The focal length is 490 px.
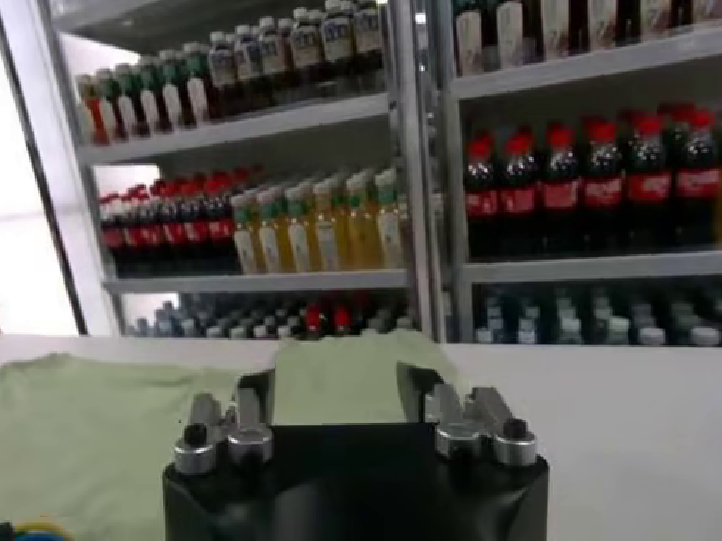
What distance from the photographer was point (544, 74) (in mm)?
871

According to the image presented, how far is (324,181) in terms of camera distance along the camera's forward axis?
109.9cm

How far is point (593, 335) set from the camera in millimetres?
983

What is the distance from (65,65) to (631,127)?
6.838ft

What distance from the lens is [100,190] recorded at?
207.7cm

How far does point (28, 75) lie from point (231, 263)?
164.0cm

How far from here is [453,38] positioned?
0.92 metres

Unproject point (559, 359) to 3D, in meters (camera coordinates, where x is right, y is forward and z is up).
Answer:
(0.174, 0.441, -0.079)

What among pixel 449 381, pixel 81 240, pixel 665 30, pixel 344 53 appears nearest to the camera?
pixel 449 381

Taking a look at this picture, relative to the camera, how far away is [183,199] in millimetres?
1206

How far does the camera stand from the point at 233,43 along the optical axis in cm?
108.1

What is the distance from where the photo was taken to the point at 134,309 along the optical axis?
2.20 metres

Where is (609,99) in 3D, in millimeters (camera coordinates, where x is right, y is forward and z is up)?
(551, 1125, 381)

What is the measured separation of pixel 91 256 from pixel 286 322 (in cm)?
144.6

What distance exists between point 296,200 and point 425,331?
0.42 m

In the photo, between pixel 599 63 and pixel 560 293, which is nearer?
pixel 599 63

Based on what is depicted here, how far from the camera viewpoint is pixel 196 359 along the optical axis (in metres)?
0.54

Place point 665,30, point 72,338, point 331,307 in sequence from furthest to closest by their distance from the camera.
point 331,307 → point 665,30 → point 72,338

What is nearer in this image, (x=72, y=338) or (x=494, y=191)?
(x=72, y=338)

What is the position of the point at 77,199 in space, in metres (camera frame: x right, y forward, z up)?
(-1.306, 2.149, 0.328)

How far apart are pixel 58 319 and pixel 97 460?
95.72 inches

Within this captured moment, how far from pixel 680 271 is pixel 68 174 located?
2299 mm

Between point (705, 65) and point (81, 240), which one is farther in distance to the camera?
point (81, 240)
